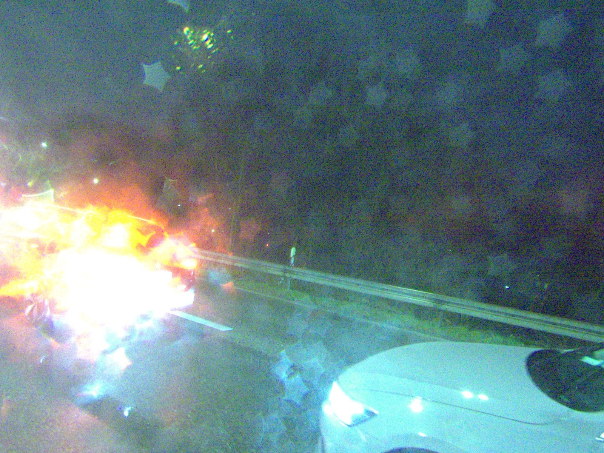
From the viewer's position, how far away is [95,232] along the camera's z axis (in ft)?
14.7

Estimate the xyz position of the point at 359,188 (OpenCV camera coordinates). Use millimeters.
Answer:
(2127, -1359, 13819)

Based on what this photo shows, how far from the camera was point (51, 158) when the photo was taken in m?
34.4

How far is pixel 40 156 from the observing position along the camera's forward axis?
111 feet

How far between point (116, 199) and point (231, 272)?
1318cm

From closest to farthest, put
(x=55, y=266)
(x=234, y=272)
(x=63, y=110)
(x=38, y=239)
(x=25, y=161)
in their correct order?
(x=55, y=266) < (x=38, y=239) < (x=234, y=272) < (x=25, y=161) < (x=63, y=110)

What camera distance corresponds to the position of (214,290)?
30.8 feet

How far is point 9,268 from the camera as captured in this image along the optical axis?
16.1 ft

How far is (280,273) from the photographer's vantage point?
10121 mm

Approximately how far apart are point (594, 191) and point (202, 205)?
15929 mm

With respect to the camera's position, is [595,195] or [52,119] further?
[52,119]

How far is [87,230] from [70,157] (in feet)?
112

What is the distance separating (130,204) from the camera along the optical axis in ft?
80.5

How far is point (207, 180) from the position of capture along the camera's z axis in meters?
17.2

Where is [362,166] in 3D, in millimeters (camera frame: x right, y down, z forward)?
(2578, -2439, 15795)

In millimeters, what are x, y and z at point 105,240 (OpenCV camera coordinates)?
(-2331, 164, 4452)

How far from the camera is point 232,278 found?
11.5 meters

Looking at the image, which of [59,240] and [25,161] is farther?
[25,161]

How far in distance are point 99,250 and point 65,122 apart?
126 feet

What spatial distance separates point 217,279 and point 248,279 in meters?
0.95

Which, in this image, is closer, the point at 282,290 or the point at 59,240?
the point at 59,240

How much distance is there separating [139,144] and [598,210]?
135 feet

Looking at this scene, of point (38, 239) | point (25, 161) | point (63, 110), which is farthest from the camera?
point (63, 110)
